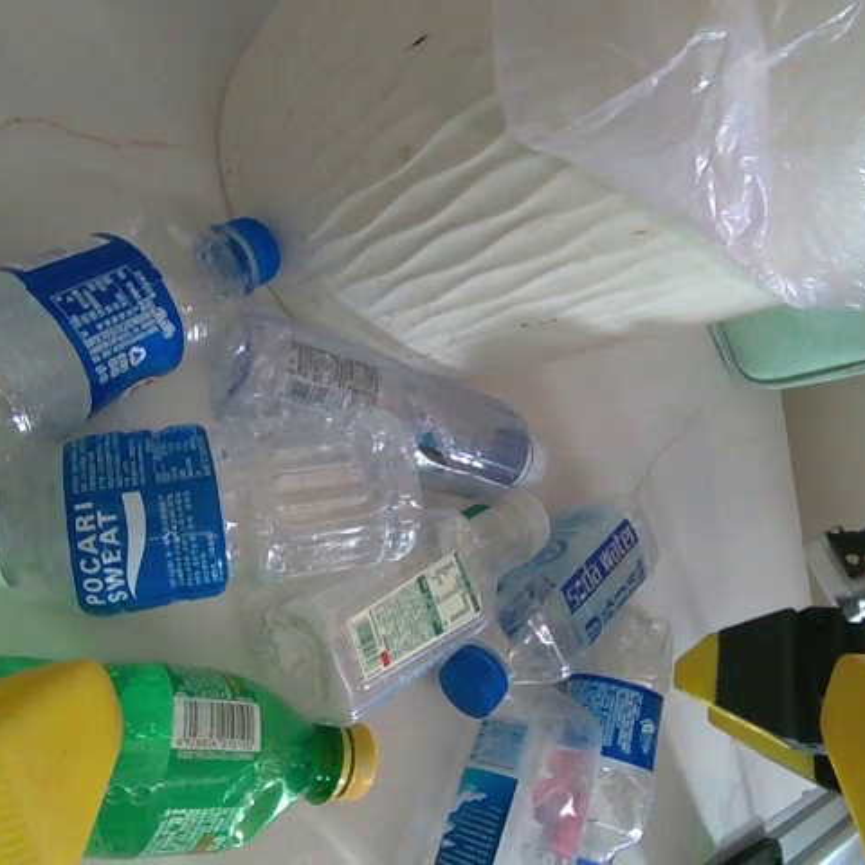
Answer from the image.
Which way is the Pocari bottle at (141,518) from the fingertips, left or right, and how far? Answer: 4.0in left, roughly.
Is the blue cap at (474,676) less than 20in from the gripper's fingertips? Reply YES or NO. Answer: YES
Tell me the along-axis distance from the gripper's tips to the Pocari bottle at (141,518). Answer: Around 4.7in forward.
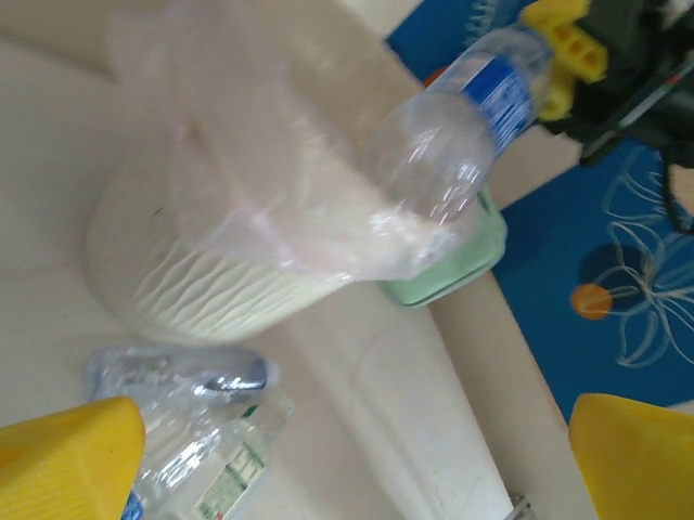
Which way is the bottle at (432,152) from the fingertips, left or right, and how far? Answer: 1.6in right, roughly.
Is the blue label at (497,89) less than 4.7in from the gripper's fingertips? Reply YES or NO. Answer: NO
Tell me the along-axis distance from the gripper's tips to the bottle at (432,152). Answer: Around 5.9in forward.
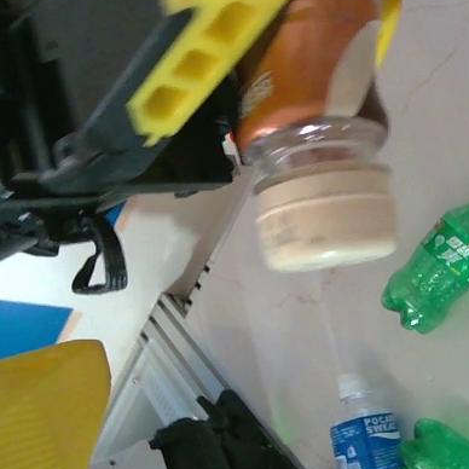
Which way is the green bottle at (443,457) from the fingertips, left or right, and how far? Answer: 4.1in right, roughly.
Tell me the along-axis distance from the gripper's tips to the green bottle at (443,457). Answer: Around 6.8in forward.
